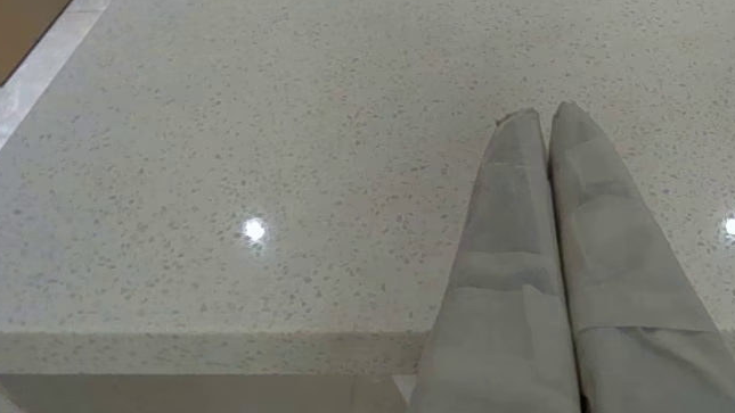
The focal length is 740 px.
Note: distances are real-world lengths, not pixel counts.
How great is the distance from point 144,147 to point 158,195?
0.167 feet

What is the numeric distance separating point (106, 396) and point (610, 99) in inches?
15.23

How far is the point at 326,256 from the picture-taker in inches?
16.04

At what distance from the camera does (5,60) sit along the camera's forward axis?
2592 millimetres

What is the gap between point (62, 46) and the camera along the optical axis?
8.825 ft

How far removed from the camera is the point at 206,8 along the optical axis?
621 millimetres

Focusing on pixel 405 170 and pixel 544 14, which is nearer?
pixel 405 170

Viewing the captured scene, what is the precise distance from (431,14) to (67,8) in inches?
106.08

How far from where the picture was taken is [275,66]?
54.5cm

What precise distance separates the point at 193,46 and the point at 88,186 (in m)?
0.151

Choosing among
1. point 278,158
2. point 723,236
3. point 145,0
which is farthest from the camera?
point 145,0

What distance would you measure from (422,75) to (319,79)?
2.83 inches

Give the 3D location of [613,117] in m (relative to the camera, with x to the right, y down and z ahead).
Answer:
(0.158, -0.057, 0.455)

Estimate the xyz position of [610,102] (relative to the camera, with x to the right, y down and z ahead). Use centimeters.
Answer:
(15.9, -6.8, 46.5)

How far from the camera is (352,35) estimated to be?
0.564 meters

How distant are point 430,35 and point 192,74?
17.4 cm

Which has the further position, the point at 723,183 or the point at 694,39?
the point at 694,39

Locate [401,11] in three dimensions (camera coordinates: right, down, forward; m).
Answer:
(0.029, -0.154, 0.581)

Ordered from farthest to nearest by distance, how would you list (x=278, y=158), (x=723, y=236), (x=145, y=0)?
(x=145, y=0) > (x=278, y=158) > (x=723, y=236)

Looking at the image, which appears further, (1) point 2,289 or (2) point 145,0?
(2) point 145,0

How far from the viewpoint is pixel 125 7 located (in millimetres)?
630

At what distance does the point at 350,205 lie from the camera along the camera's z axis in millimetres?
432

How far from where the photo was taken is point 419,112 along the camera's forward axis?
48.6 centimetres
